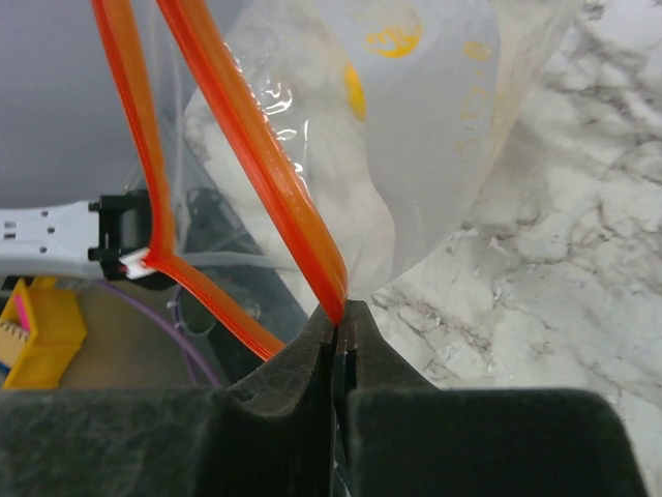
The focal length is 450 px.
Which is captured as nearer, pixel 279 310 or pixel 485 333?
pixel 485 333

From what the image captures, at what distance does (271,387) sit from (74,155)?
28.08 inches

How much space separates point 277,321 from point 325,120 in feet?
0.713

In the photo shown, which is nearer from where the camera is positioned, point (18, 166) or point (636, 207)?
point (636, 207)

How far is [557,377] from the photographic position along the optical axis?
298mm

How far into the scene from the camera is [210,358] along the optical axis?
1.747ft

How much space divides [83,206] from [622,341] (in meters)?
0.453

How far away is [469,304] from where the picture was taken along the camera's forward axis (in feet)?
1.137

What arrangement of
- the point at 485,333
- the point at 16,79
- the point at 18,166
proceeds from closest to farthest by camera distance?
the point at 485,333 < the point at 16,79 < the point at 18,166

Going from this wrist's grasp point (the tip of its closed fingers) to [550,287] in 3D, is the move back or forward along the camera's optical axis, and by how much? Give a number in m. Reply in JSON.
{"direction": "forward", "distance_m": 0.160}

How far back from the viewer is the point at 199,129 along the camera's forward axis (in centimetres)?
63.1

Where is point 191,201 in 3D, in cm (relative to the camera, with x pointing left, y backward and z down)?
(17.9, -59.4, -6.1)

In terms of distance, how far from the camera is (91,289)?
75.4cm

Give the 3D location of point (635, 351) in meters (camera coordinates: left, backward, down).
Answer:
(-0.195, -0.270, 0.066)

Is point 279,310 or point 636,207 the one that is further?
point 279,310

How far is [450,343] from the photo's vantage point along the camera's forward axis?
0.352 metres

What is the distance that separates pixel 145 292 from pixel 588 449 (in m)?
0.678

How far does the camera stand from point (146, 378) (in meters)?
0.614

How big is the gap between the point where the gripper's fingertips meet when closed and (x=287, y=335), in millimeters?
325

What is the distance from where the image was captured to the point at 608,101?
30.2cm

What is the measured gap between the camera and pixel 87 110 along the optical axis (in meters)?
0.640

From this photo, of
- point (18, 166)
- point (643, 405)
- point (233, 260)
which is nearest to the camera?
point (643, 405)

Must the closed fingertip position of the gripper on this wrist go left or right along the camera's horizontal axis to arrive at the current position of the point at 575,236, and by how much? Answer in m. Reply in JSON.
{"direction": "right", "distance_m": 0.168}

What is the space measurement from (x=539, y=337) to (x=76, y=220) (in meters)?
0.404

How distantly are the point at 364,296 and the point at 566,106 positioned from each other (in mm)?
226

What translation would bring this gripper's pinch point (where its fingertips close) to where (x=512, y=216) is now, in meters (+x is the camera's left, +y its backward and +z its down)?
(-0.135, -0.186, -0.044)

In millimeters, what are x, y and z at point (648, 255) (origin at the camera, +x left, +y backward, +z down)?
(-205, -274, 4)
